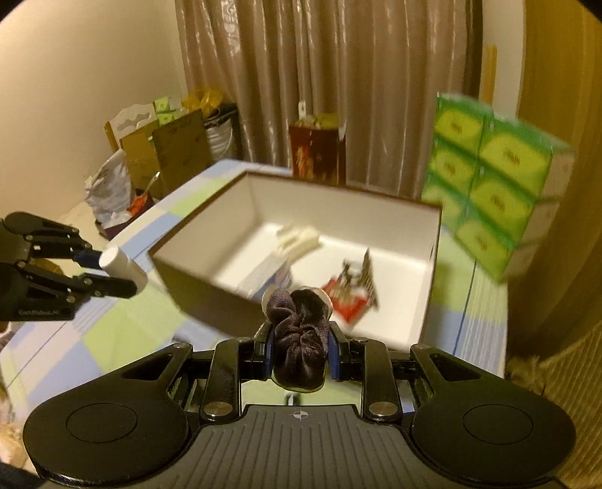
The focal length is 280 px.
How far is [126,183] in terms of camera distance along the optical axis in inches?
40.73

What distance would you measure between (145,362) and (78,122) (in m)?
1.593

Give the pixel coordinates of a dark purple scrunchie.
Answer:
(300,340)

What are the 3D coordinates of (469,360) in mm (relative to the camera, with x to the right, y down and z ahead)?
(216, 126, 292)

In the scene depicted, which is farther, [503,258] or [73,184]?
[73,184]

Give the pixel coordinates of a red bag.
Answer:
(316, 151)

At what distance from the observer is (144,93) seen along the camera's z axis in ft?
3.874

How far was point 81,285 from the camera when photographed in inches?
8.45

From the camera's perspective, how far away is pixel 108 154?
3.870ft

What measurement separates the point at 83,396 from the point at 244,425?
4.3 cm

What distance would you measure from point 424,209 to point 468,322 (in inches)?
6.68

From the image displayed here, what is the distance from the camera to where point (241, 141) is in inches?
58.26

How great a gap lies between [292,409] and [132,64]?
1.708 m

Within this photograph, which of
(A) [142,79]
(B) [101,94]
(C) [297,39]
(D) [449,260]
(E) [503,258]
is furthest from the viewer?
(A) [142,79]

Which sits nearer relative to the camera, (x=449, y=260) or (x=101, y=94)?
(x=449, y=260)

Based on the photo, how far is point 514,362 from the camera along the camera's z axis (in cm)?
54.6

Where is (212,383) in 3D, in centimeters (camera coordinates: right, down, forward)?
(-2.3, 3.2, 6.7)

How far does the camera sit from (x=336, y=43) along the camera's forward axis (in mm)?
859

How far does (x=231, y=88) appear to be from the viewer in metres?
1.243
